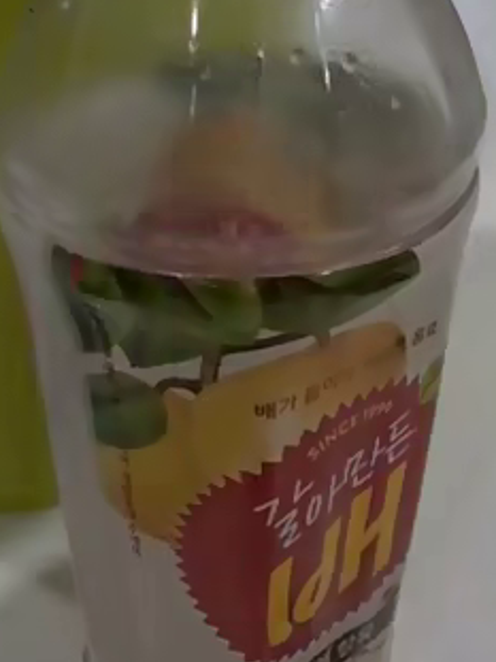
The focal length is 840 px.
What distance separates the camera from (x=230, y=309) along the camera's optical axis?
0.312 feet

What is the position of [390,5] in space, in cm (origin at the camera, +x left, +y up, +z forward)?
(-1.6, 3.6, 8.7)

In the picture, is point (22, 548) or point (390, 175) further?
point (22, 548)

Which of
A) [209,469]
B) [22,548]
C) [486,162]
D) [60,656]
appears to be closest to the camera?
[209,469]

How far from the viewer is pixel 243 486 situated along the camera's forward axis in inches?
4.56

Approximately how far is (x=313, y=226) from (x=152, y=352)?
0.026 m

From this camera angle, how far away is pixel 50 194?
9.4 centimetres

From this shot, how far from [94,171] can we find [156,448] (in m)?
0.041

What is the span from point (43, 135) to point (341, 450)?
58mm

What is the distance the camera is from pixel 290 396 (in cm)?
10.5

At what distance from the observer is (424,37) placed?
9.1 centimetres

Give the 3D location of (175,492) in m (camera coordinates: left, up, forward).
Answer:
(0.010, -0.022, 0.120)

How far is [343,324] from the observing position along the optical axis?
100 mm

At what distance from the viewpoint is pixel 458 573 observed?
0.743 feet

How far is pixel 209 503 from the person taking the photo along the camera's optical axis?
119mm

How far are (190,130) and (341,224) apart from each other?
19 millimetres

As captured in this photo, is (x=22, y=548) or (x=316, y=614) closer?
(x=316, y=614)

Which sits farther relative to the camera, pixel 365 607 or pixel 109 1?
pixel 365 607

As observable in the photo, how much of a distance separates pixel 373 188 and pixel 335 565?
0.231 feet

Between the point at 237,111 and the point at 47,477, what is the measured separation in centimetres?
16.8

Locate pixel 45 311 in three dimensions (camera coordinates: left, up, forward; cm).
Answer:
(2.6, 0.3, 10.9)

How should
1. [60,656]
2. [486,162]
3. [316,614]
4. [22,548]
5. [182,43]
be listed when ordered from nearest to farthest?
[182,43]
[316,614]
[60,656]
[22,548]
[486,162]

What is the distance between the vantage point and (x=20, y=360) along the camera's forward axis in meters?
0.199
